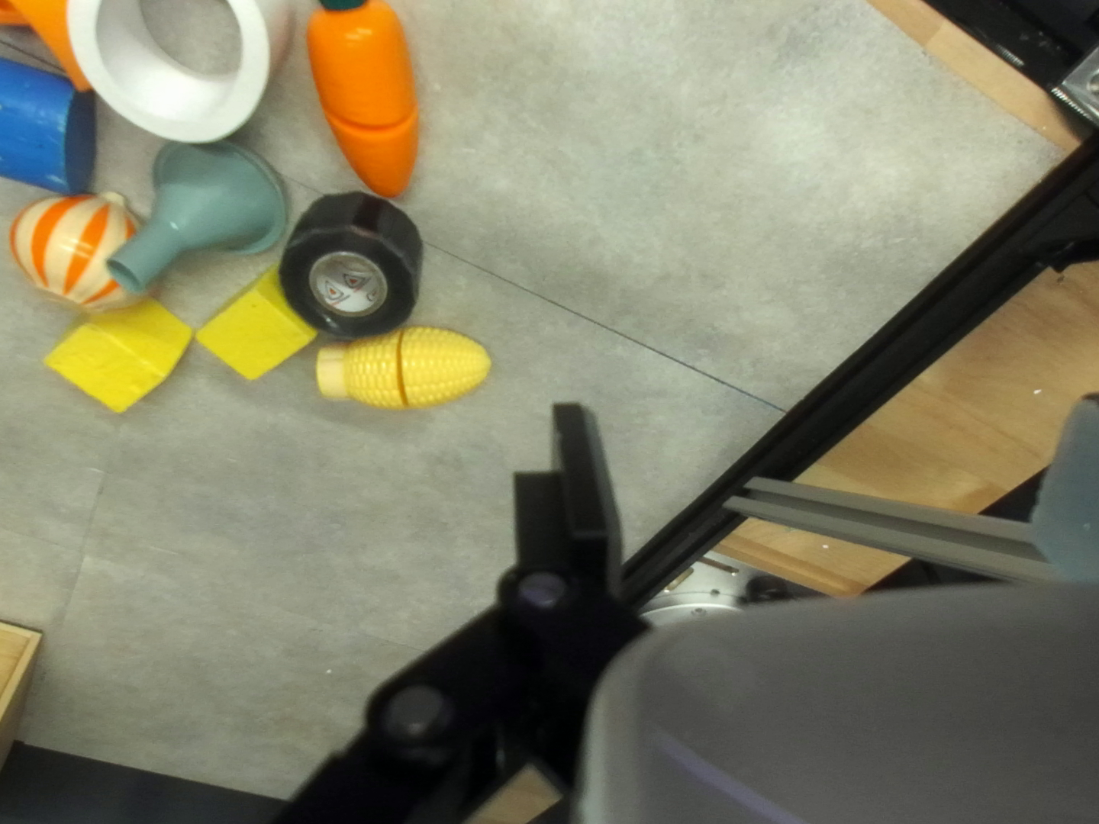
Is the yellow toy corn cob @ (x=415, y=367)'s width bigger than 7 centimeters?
no
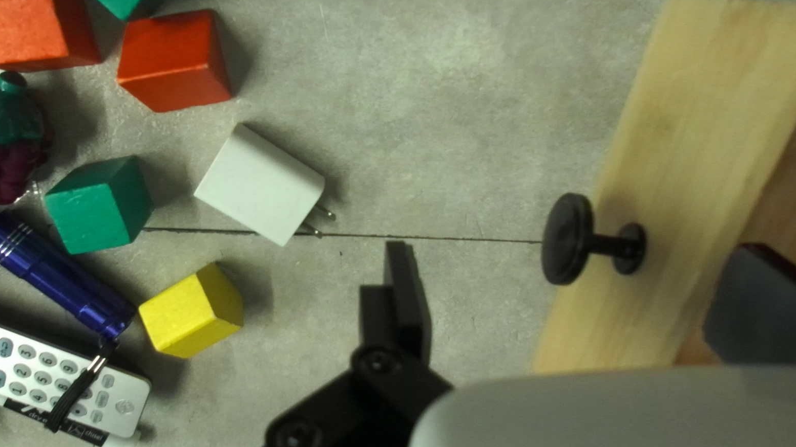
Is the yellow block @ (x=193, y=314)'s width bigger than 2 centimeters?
yes
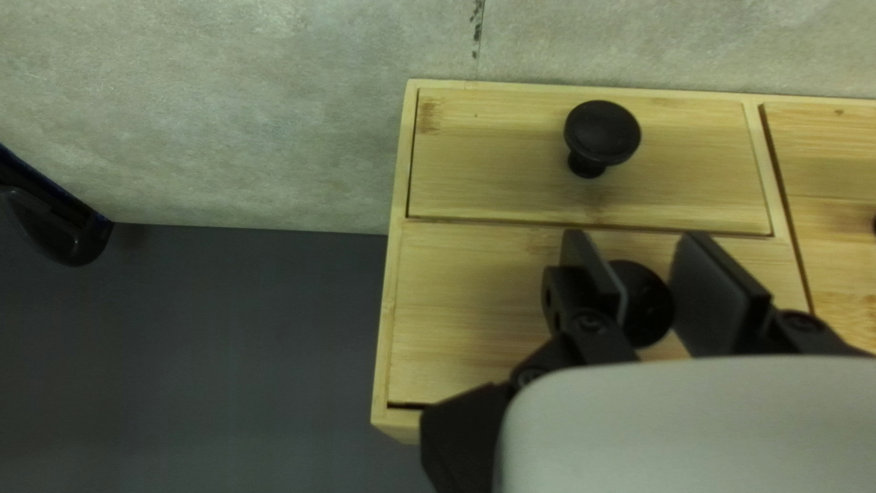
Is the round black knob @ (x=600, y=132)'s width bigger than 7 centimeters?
no
